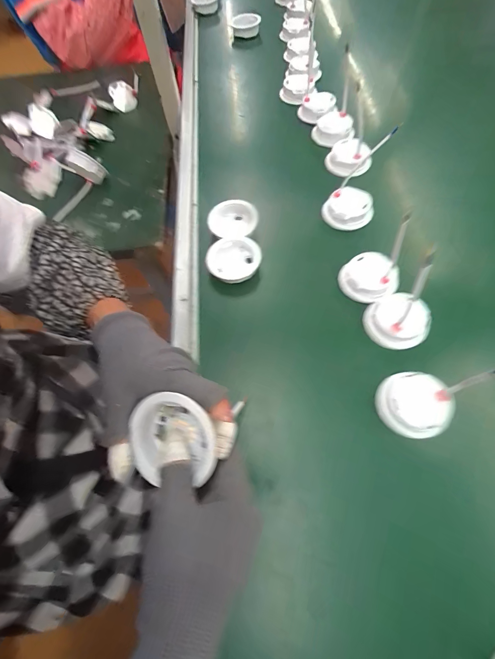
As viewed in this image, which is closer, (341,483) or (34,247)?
(34,247)

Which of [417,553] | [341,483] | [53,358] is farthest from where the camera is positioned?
[341,483]

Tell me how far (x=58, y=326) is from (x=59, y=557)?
269 millimetres

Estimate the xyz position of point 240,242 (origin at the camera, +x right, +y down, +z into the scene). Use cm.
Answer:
(-1.0, -12.6, 44.5)

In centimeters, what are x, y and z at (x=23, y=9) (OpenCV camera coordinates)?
(-49.3, -70.4, 67.5)

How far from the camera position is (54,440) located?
35.6 centimetres

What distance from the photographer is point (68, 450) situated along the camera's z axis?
1.172 feet

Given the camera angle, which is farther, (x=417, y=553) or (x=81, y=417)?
(x=417, y=553)

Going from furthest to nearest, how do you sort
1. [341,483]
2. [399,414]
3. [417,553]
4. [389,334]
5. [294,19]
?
1. [294,19]
2. [341,483]
3. [417,553]
4. [389,334]
5. [399,414]

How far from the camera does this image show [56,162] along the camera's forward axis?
57.8 cm

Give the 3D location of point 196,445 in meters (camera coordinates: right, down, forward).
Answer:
(-0.040, 0.091, 0.241)

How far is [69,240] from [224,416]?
11.05 inches

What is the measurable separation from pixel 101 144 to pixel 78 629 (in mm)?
1286

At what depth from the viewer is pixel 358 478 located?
607 millimetres

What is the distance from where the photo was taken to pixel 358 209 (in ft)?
1.512

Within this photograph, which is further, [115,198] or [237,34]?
[237,34]

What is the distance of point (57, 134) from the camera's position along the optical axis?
2.017ft

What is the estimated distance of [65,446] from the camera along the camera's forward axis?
1.182 ft

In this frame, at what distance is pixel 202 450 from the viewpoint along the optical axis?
23.9 cm

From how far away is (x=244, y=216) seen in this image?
19.28 inches

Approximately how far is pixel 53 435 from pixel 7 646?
3.164 ft

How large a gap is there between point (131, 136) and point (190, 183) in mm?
226

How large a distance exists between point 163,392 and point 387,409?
25.0cm
